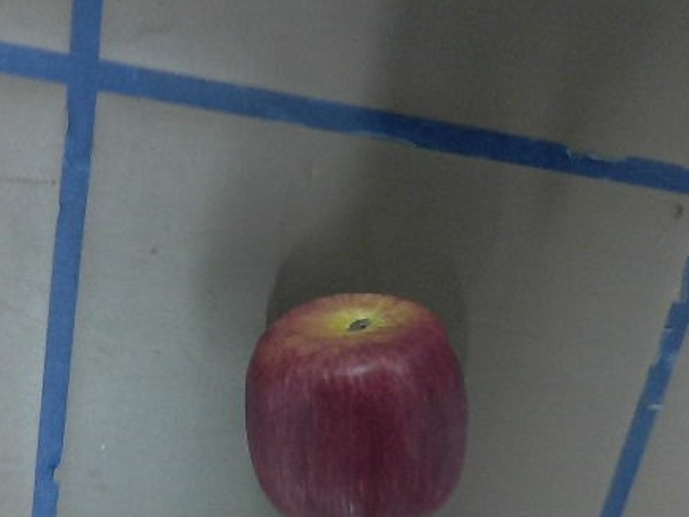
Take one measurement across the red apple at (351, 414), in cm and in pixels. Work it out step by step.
Physical span ≈ 7.2 cm
Opposite edges: (246, 414), (466, 414)
Span in pixels = 466 − 246 = 220 px
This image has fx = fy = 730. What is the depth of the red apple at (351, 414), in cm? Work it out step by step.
Distance = focal length × physical span ÷ span in pixels = 730 × 7.2 ÷ 220 = 23.9 cm
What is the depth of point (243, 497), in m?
0.270
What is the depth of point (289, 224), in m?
0.237
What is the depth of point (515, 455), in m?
0.269
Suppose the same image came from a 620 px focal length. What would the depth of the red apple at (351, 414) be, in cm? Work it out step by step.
Distance = focal length × physical span ÷ span in pixels = 620 × 7.2 ÷ 220 = 20.3 cm
